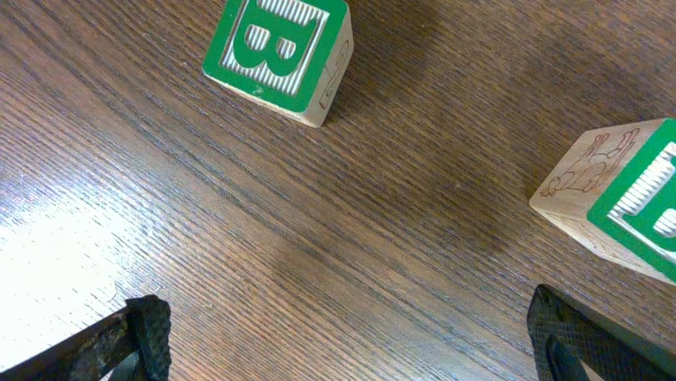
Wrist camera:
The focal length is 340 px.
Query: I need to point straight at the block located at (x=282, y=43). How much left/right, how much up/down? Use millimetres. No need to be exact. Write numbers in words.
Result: thirteen millimetres to the left / sixty-eight millimetres up
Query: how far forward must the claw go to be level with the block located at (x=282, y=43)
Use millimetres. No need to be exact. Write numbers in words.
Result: twenty-three millimetres
